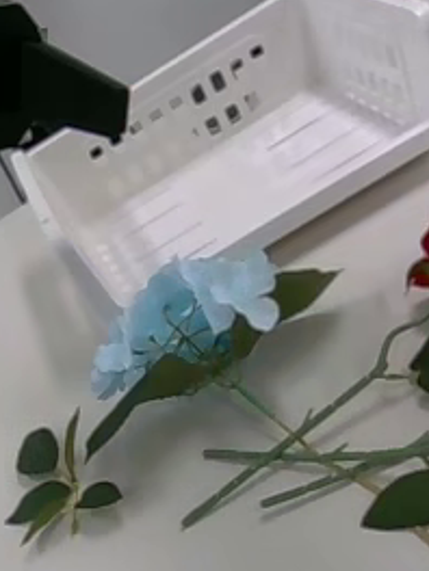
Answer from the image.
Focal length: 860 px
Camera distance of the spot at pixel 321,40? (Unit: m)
The camera is 0.961 m from the spot at pixel 321,40.
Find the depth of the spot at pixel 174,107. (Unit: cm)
Somewhere near 96.0 cm.
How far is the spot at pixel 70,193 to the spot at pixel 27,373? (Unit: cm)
~23.5 cm
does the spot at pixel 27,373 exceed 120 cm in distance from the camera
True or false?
false
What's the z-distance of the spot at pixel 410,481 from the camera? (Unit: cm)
I'd estimate 52.1 cm.
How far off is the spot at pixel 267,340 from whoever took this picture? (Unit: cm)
That's 69.7 cm.
